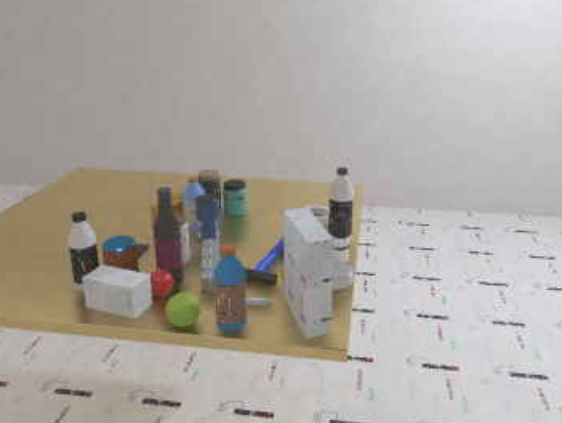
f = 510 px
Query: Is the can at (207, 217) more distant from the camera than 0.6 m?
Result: Yes
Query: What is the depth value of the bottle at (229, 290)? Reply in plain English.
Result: Depth: 1.04 m.
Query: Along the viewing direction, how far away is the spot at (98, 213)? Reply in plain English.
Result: 1.63 m.
